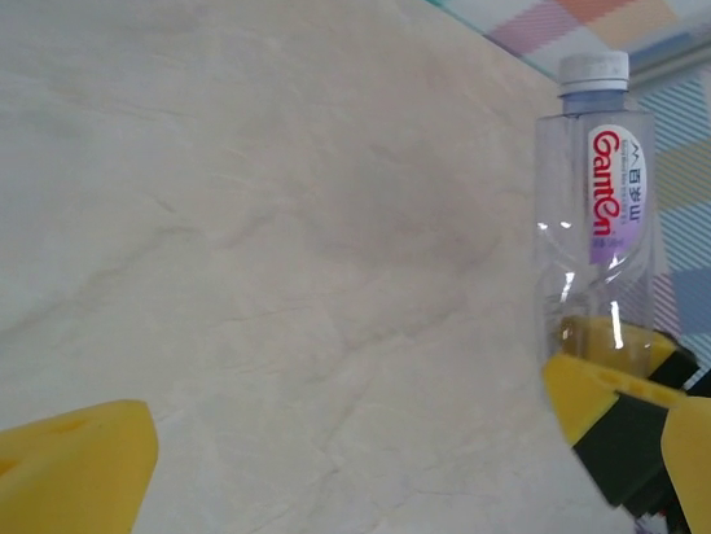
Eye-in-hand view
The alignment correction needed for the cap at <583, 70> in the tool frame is 8.4 centimeters right and 3.7 centimeters up.
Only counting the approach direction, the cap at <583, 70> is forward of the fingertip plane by 18.0 centimeters.
